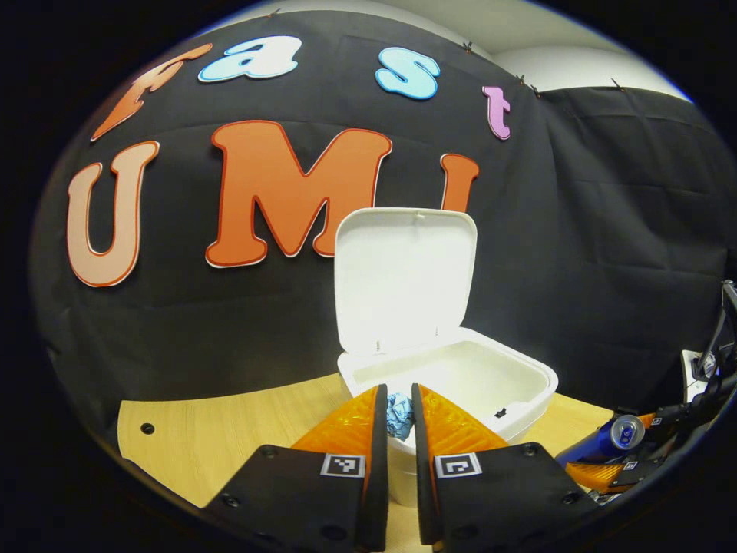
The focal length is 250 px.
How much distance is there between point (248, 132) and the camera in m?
0.336

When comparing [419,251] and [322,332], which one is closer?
[419,251]

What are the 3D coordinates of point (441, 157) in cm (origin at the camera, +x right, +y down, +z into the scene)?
(18.6, -36.3, 56.5)

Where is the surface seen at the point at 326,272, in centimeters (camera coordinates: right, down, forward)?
(-8.9, -1.0, 51.6)

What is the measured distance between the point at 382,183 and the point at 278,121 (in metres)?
0.275

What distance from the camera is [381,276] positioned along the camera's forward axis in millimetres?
293

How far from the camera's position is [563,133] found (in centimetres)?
63.2

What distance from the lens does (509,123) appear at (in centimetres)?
64.6

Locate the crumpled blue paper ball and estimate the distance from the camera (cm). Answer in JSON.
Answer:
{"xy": [399, 415], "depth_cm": 11.4}

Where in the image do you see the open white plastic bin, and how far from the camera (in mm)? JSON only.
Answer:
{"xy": [520, 384], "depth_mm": 240}

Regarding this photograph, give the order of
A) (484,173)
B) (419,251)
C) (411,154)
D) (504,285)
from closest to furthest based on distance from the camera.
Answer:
(419,251) → (411,154) → (484,173) → (504,285)

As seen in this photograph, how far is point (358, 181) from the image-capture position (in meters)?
0.477

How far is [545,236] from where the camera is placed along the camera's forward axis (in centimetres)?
81.9

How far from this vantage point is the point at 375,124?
45.1 cm

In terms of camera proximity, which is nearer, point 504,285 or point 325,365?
point 325,365

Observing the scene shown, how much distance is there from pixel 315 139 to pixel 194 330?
1.606 feet

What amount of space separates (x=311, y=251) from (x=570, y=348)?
42.80 inches

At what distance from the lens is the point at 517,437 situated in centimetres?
18.1

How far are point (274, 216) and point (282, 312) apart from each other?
0.223 m
